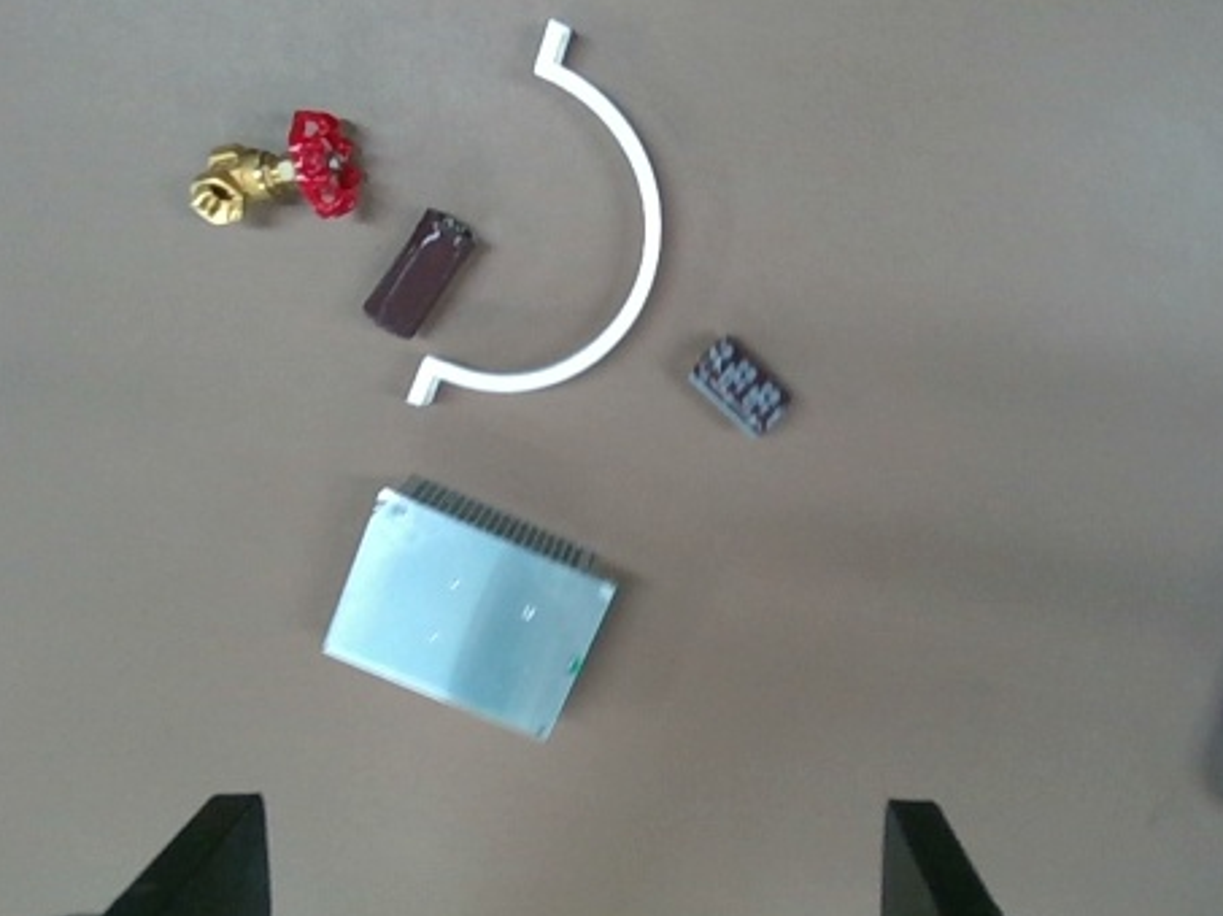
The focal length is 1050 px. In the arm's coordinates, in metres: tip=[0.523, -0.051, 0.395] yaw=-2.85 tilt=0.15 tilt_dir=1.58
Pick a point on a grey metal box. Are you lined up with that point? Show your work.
Grey metal box: at (476, 644)
Where the gripper would land: (651, 406)
Error right in the picture ≈ -0.094 m
Error up in the picture ≈ -0.120 m
Picture right, in the arm's axes = (cos(yaw), sin(yaw)) = (cos(-2.85), sin(-2.85)) = (-0.958, -0.287)
Picture up, in the arm's axes = (-sin(yaw), cos(yaw)) = (0.287, -0.958)
Move = error right × picture right + error up × picture up = -0.094 × (-0.958, -0.287) + (-0.120) × (0.287, -0.958) = (0.056, 0.142) m
Goal = tip + move = (0.523, -0.051) + (0.056, 0.142) = (0.579, 0.091) m
Length of the move = √(0.056² + 0.142²) = 0.153 m
Lined up (within 0.02 m)? 0.153 ≥ 0.02, so no
